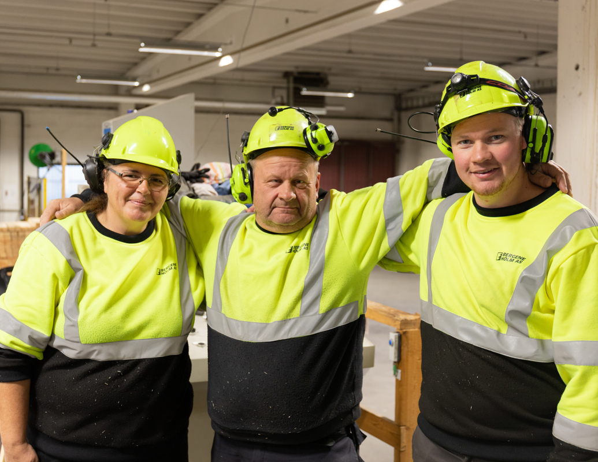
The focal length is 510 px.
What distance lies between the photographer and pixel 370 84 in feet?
50.5

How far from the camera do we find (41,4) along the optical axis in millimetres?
7918

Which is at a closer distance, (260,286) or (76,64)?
(260,286)

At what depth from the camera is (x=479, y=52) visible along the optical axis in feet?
36.6

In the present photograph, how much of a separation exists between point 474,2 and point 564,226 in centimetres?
768

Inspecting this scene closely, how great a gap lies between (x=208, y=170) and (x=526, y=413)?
100 inches

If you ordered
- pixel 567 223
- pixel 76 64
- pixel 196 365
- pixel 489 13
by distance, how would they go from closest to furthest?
pixel 567 223, pixel 196 365, pixel 489 13, pixel 76 64

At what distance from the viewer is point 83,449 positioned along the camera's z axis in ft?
5.89

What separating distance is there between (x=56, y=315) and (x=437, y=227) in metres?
1.34

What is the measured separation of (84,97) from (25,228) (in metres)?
9.78

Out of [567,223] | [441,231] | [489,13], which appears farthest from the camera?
[489,13]

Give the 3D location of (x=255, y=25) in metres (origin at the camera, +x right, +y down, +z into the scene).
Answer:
(-0.71, -3.32, 8.28)

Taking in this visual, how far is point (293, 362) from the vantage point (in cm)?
177

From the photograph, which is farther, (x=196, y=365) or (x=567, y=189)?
(x=196, y=365)

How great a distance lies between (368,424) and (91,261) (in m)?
1.75

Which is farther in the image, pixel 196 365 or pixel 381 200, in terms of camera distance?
pixel 196 365

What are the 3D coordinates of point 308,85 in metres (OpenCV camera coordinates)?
(0.23, -3.69, 12.95)

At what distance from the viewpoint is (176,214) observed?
82.5 inches

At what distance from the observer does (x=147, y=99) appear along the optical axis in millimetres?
12984

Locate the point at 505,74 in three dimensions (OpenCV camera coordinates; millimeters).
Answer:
(630, -479, 1566)

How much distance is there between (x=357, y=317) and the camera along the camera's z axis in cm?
190

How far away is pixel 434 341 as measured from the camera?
5.56 ft

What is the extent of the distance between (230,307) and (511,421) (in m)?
0.98
